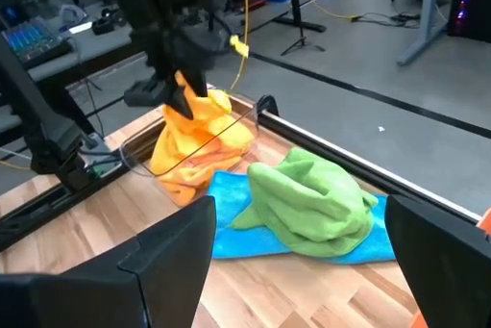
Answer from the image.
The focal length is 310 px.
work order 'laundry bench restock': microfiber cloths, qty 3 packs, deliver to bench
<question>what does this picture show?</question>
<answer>a view past dark gripper fingers of a wood-patterned table with a green cloth on top of a blue one, while another black robot arm is at an orange cloth behind them.</answer>
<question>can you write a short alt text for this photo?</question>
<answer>a robot workspace with orange, green and blue cloths on a wood-look tabletop.</answer>
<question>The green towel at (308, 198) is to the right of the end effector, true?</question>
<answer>Yes.</answer>
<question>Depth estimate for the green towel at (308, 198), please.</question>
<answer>Somewhere near 42.7cm.</answer>
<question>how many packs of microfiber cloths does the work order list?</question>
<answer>3 packs</answer>
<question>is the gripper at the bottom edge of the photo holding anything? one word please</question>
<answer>nothing</answer>
